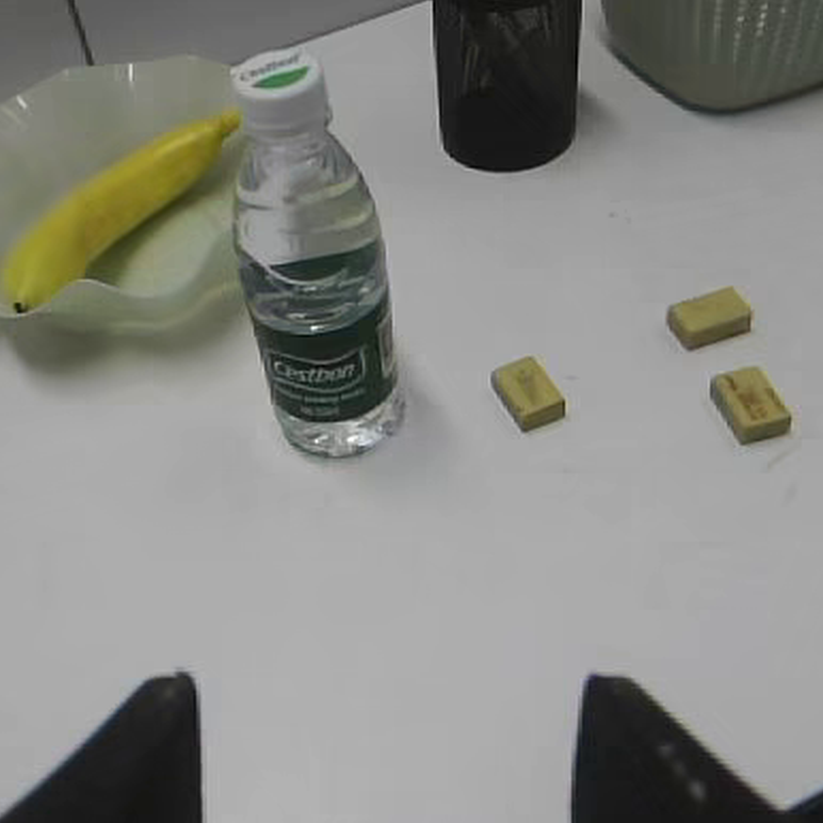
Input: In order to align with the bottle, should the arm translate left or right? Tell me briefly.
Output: I'd say left.
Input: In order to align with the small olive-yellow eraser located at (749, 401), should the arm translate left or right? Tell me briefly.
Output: I'd say right.
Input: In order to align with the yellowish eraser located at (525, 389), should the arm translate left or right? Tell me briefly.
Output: I'd say right.
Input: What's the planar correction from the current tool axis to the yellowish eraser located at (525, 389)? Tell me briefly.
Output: It's 69 mm right and 57 mm down.
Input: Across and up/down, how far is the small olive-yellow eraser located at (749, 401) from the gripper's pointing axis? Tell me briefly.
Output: You'd move 159 mm right and 56 mm down.
